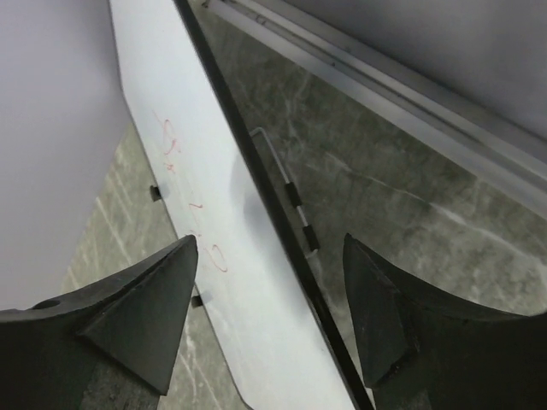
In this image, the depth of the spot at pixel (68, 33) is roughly 36 cm.
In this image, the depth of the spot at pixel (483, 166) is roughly 28 cm.
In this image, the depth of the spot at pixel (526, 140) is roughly 28 cm.
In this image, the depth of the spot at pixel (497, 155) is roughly 28 cm.
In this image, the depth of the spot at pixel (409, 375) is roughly 7 cm.
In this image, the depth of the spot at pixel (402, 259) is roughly 31 cm.
